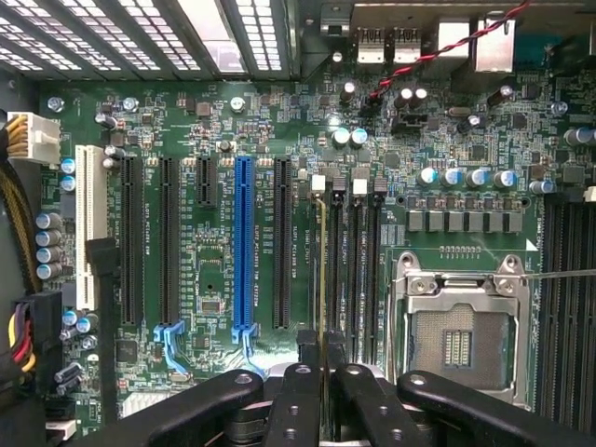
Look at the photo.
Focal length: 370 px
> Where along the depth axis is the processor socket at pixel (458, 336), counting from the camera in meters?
Approximately 0.199 meters.
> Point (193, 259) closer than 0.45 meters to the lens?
Yep.
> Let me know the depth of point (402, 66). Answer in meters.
Approximately 0.186 meters.
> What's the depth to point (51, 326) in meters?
Approximately 0.195 meters.
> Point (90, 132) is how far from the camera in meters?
Approximately 0.202 meters.
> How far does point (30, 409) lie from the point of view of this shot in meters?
Approximately 0.176 meters.
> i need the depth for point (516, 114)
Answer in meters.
Approximately 0.196 meters.
